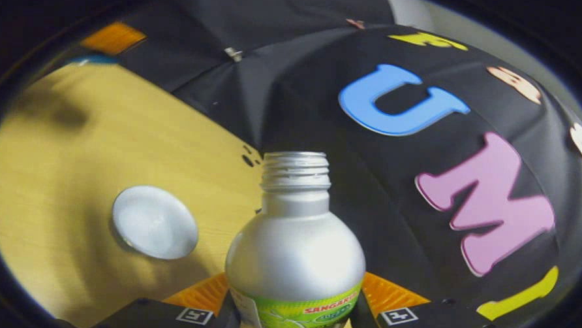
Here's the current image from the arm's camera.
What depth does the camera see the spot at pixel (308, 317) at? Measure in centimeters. Depth: 6.2 cm.
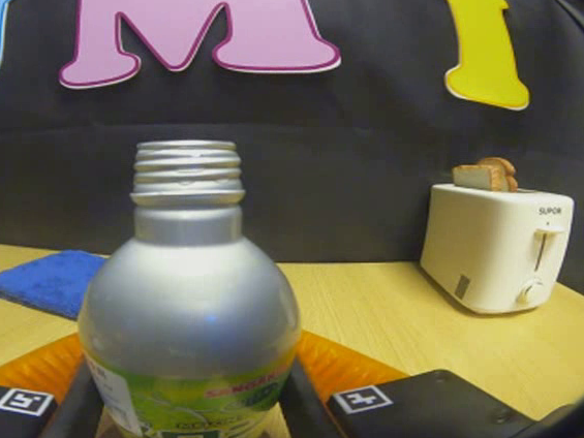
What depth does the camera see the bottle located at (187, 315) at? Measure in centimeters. Depth: 7.2 cm.
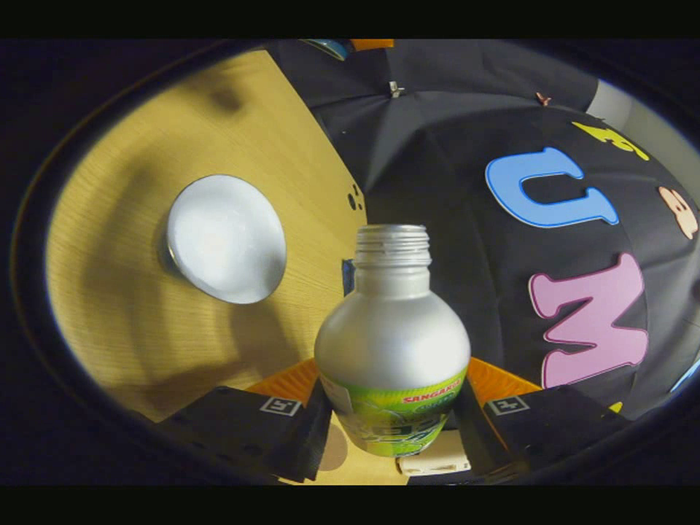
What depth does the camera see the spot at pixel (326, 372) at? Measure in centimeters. Depth: 8.3 cm.
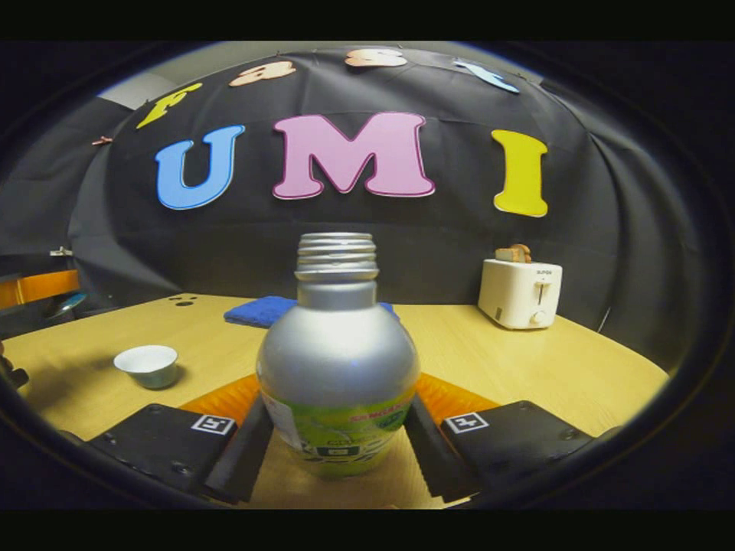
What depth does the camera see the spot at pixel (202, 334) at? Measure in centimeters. Depth: 31.1 cm.
